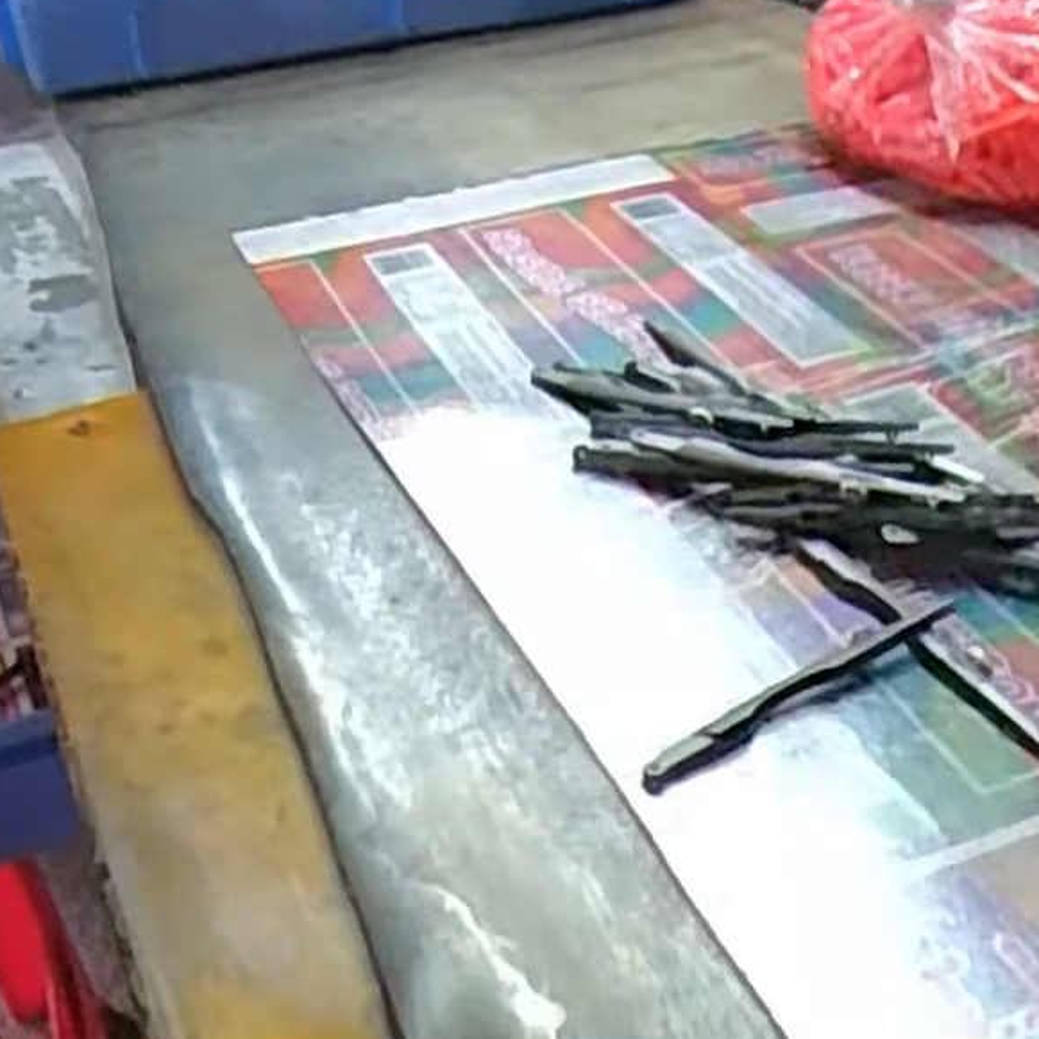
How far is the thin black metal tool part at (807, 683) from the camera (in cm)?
36.2
